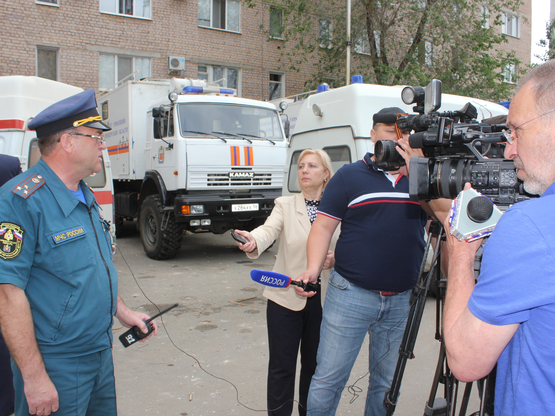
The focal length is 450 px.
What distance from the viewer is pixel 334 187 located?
2.50 metres

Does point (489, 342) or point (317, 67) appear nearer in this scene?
point (489, 342)

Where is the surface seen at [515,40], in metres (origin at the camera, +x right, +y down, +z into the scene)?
(11.45, -8.07, 21.35)

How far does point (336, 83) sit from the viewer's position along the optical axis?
15.7 metres

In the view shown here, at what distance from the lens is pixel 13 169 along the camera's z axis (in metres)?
3.41

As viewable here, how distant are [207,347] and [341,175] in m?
2.50

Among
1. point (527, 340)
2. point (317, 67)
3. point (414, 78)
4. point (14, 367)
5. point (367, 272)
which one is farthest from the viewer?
point (317, 67)

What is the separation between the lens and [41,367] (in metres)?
1.70

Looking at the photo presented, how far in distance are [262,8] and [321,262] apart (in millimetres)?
15143

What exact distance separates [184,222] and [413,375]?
5053mm

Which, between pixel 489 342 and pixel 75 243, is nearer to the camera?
pixel 489 342

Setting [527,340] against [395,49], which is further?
[395,49]

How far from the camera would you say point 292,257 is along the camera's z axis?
9.28 feet

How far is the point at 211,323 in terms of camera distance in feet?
16.1

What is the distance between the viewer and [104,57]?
13955 mm

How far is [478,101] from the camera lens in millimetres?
6330

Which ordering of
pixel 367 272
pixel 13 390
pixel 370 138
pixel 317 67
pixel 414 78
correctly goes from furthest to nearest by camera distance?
1. pixel 317 67
2. pixel 414 78
3. pixel 370 138
4. pixel 13 390
5. pixel 367 272

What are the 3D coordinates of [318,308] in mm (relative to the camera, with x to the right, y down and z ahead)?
(258, 642, 2837)

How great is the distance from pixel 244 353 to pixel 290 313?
1.60m

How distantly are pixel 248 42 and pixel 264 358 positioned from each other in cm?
1388

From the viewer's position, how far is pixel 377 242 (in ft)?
7.81

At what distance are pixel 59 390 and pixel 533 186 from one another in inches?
72.3

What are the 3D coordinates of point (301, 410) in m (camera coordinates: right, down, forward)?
(0.16, 1.34, 2.95)
